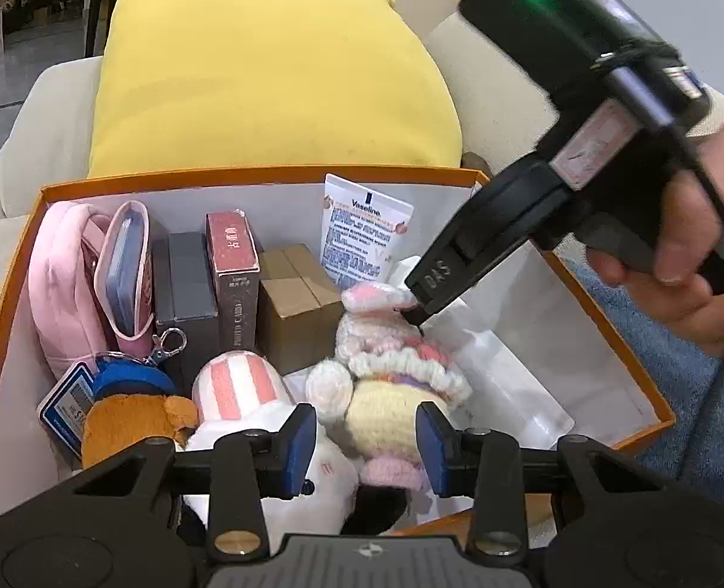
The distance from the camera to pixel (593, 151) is 11.9 centimetres.
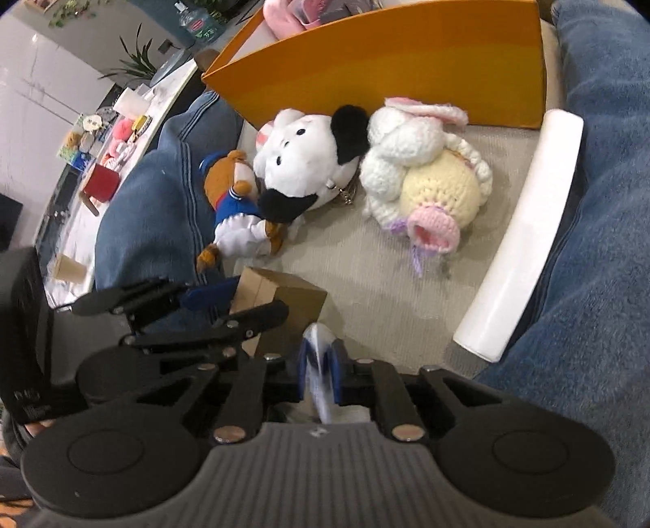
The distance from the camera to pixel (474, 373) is 15.3 centimetres.
